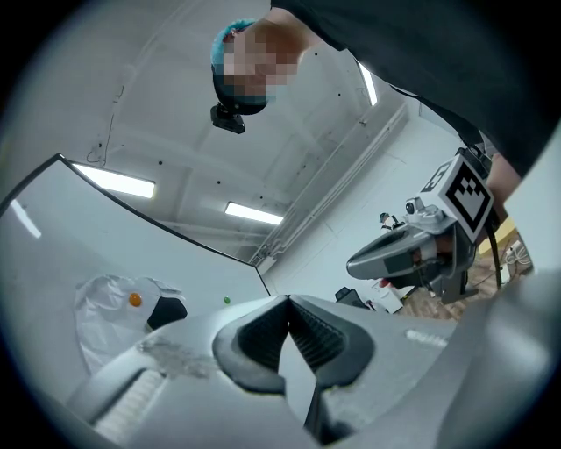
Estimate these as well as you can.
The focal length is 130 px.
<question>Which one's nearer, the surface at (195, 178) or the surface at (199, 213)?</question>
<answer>The surface at (195, 178), I think.</answer>
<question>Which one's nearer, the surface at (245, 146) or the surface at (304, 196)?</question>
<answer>The surface at (245, 146), I think.</answer>
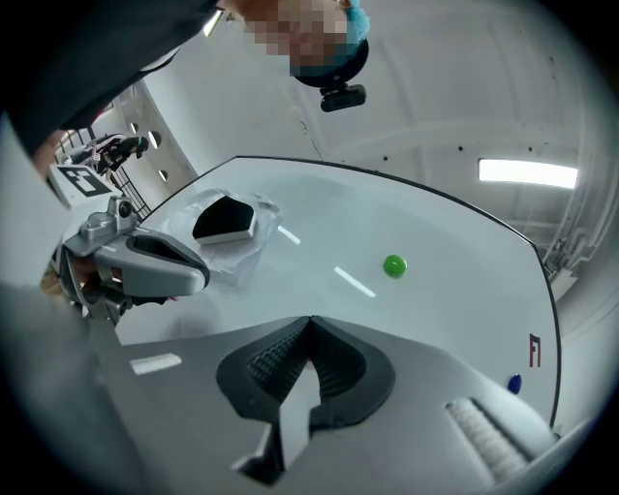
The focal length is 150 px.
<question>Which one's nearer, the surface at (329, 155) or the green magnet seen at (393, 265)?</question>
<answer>The green magnet seen at (393, 265), I think.</answer>
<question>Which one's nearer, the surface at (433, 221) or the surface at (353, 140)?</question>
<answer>The surface at (433, 221), I think.</answer>
